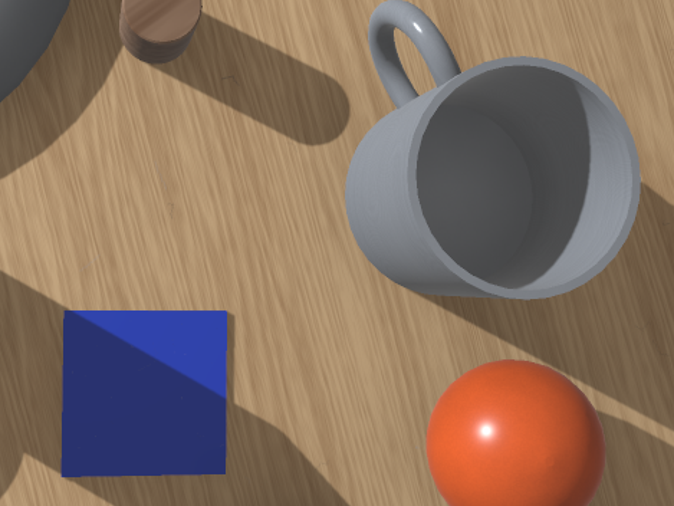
As the crow flies, the mug near (x=489, y=173) to the tile near (x=144, y=393) is 17 centimeters.
As the crow flies, the point at (x=213, y=496) to the point at (x=154, y=132) is 15 centimeters.
As the crow flies, the cylinder near (x=160, y=13) to the point at (x=434, y=212) is 14 centimeters.
As the crow flies, the point at (x=551, y=470) to the point at (x=589, y=443) is 2 centimeters.
As the crow flies, the point at (x=66, y=321) to the point at (x=622, y=153) is 22 centimeters.
Taking the point at (x=551, y=470) as the reference, the mug near (x=489, y=173) is farther away by 6 centimeters.
The estimated depth of the point at (x=213, y=496) from the camera is 45 centimeters.
